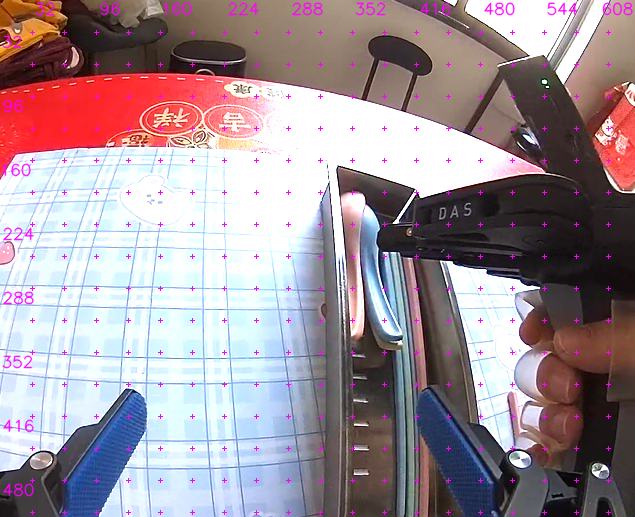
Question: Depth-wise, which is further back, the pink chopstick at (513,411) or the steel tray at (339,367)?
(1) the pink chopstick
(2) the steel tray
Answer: (1) the pink chopstick

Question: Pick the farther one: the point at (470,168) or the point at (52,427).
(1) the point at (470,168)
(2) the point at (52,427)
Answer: (1) the point at (470,168)

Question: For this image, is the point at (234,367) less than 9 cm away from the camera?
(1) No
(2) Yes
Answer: (1) No

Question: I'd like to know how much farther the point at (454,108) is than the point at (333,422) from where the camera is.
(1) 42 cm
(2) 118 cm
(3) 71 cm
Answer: (2) 118 cm

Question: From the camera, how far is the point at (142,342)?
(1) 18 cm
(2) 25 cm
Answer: (1) 18 cm

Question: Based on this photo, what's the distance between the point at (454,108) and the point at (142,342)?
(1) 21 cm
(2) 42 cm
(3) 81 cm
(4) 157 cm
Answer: (4) 157 cm

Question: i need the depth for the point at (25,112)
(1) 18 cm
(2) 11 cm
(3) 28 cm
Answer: (3) 28 cm

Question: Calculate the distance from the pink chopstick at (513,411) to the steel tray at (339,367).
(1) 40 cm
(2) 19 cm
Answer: (2) 19 cm

